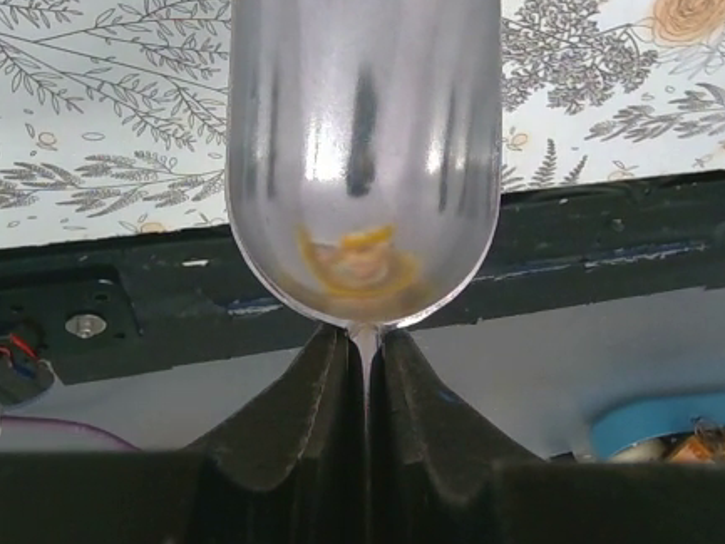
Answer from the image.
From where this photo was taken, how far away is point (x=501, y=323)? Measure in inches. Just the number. 18.2
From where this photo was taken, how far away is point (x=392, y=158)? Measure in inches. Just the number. 5.0
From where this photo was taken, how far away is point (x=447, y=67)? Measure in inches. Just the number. 5.2
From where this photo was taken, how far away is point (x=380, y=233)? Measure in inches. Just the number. 4.9
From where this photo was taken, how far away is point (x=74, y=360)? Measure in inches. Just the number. 15.2
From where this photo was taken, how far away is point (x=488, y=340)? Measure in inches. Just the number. 18.9
